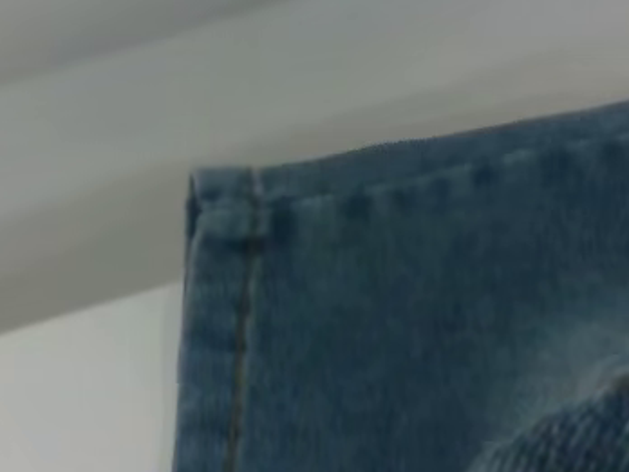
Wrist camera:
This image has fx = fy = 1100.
Seen from the camera, point [561, 58] lies at a depth of three hundred sixty-two millimetres.
The distance between the lens and point [353, 113] is three hundred fifty-seven millimetres.
Point [248, 122] and point [353, 113] sit about thirty-four millimetres from each other.
As the crow flies, point [134, 360] to point [123, 386] is eight millimetres.
